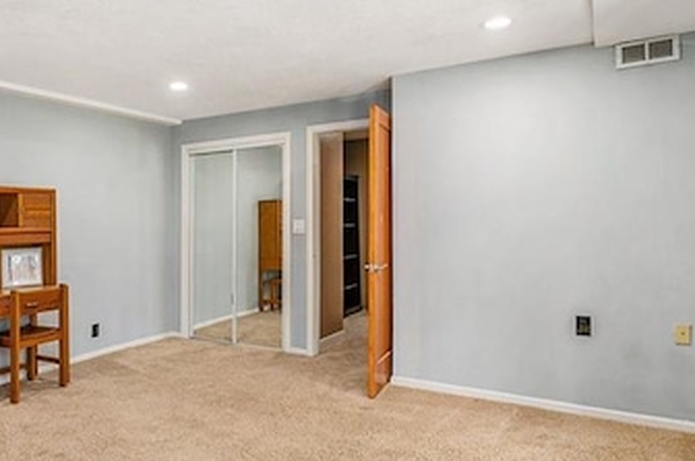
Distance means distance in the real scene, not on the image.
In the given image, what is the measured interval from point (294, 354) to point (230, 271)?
1.20 meters

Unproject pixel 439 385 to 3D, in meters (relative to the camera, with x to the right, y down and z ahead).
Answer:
(0.61, 1.11, 4.10)

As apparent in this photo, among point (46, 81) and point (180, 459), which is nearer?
point (180, 459)

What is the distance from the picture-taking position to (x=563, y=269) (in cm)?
381

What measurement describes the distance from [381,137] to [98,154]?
8.62 ft

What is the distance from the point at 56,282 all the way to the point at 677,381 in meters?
4.25

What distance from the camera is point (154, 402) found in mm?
3547

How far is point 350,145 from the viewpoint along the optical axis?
7605 mm

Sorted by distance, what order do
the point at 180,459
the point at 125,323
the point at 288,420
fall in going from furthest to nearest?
the point at 125,323
the point at 288,420
the point at 180,459

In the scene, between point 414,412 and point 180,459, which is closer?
point 180,459

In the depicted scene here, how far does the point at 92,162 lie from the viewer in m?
4.62

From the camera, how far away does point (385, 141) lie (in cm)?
419

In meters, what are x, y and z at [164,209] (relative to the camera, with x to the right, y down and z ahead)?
(-1.99, -0.22, 5.53)

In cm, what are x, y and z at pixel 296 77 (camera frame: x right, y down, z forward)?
(-42, -115, 407)

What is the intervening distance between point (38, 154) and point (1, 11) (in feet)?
6.28

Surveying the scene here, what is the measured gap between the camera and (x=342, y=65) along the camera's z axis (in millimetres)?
3817

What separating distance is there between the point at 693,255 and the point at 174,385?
11.3 feet

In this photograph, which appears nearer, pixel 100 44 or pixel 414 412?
pixel 100 44

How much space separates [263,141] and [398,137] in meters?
1.56

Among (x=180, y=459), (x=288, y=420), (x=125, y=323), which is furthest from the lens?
(x=125, y=323)

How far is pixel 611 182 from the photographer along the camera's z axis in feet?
12.1

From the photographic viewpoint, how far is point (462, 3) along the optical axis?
2.83m

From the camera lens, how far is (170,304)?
5577mm
